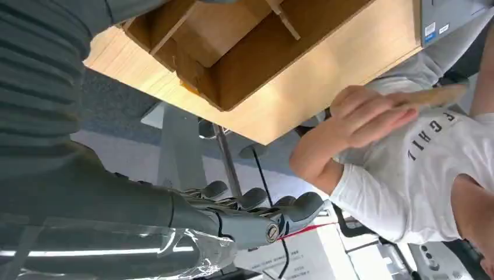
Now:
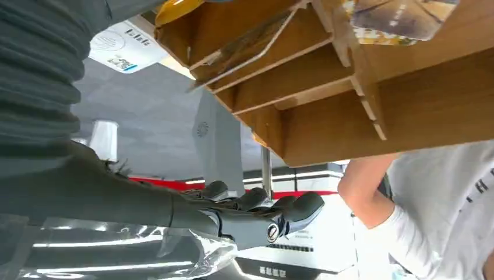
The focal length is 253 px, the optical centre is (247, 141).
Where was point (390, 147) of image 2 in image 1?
[306, 44]
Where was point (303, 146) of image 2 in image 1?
[235, 85]
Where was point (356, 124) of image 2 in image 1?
[273, 43]
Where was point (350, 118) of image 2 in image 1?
[267, 41]
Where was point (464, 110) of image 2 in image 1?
out of view
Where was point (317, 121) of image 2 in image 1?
[241, 58]
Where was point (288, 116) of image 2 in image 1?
[216, 70]
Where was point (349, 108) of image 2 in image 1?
[264, 35]
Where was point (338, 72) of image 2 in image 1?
out of view
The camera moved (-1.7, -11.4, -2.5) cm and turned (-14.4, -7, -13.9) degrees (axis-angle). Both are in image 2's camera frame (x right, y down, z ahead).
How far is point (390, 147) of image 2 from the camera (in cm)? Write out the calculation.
In image 1: (306, 44)
Lens distortion: small
Without the rotation = (306, 44) rotated by (14.4, 7, 13.9) degrees = (385, -19)
Shift in y = -19 − 147 = -166 px
Pixels from centre = -19 − 141 = -160 px
Depth = (focal length × move down − pixels from centre × move ahead) / shift = (253 × (-11.4) − (-160) × (-2.5)) / (-166) = (-2884.2 − 400) / (-166) = -3284.2 / (-166) = 19.8 cm
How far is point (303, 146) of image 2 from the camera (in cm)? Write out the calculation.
In image 1: (235, 85)
Lens distortion: small
Without the rotation = (235, 85) rotated by (14.4, 7, 13.9) degrees = (290, 15)
Shift in y = 15 − 146 = -131 px
Pixels from centre = 15 − 141 = -126 px
Depth = (focal length × move down − pixels from centre × move ahead) / shift = (253 × (-11.4) − (-126) × (-2.5)) / (-131) = (-2884.2 − 315) / (-131) = -3199.2 / (-131) = 24.4 cm
